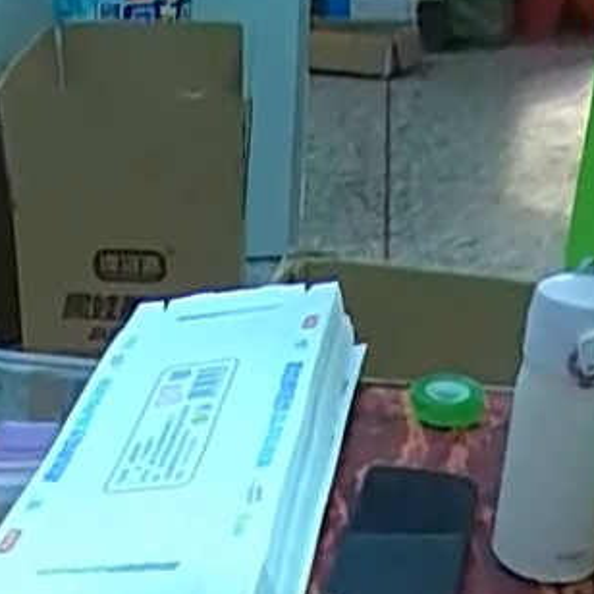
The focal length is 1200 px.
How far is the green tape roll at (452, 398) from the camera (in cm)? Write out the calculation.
Opposite edges: (410, 402), (486, 402)
True span ≈ 6.0 cm
Span in pixels = 486 − 410 = 76 px
Distance from the camera = focal length × true span ÷ span in pixels = 1200 × 6.0 ÷ 76 = 94.7 cm
